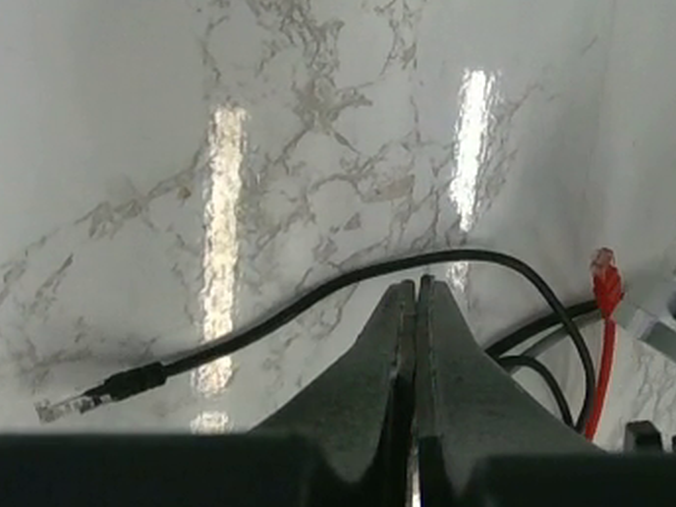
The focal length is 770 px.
Q1. please estimate depth for point (54, 374)
Answer in centimetres.
A1. About 30.3 cm.

Q2. please estimate depth for point (616, 423)
Answer in centimetres.
A2. About 45.1 cm.

Q3. please estimate depth for point (645, 370)
Answer in centimetres.
A3. About 44.8 cm.

